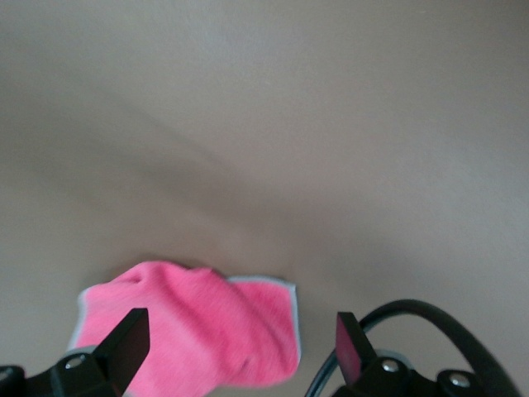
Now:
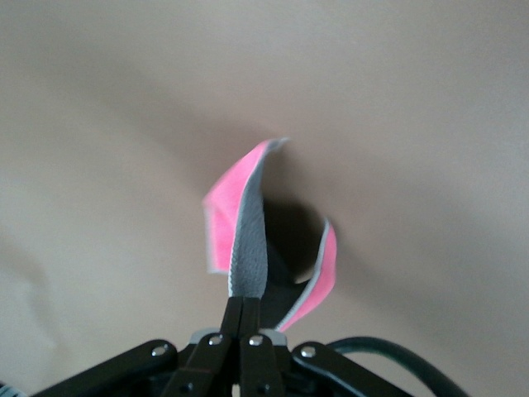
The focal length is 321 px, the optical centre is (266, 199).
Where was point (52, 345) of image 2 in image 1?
out of view
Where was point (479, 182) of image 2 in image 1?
[416, 239]
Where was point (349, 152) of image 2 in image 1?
[271, 211]
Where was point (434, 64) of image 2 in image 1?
[358, 111]
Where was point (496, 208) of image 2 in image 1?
[434, 266]
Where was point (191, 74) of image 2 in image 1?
[65, 117]
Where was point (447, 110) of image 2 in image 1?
[376, 161]
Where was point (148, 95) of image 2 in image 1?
[4, 144]
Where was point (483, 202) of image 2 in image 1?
[421, 260]
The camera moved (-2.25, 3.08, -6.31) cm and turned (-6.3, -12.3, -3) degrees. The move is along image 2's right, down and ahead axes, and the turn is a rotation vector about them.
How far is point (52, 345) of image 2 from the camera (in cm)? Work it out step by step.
Same point in image 1: out of view, so can't triangulate
Depth ≈ 58.3 cm
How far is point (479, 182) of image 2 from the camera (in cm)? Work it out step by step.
Same point in image 1: (416, 239)
Lens distortion: small
Without the rotation = (416, 239) rotated by (6.3, 12.3, 3) degrees = (507, 217)
Parallax in y = 217 − 182 = 35 px
Pixels from centre = 217 − 199 = 18 px
Depth = (focal length × move down − pixels from centre × move ahead) / parallax = (321 × 3.08 − 18 × (-6.31)) / 35 = (988.68 − (-113.58)) / 35 = 1102.26 / 35 = 31.5 cm
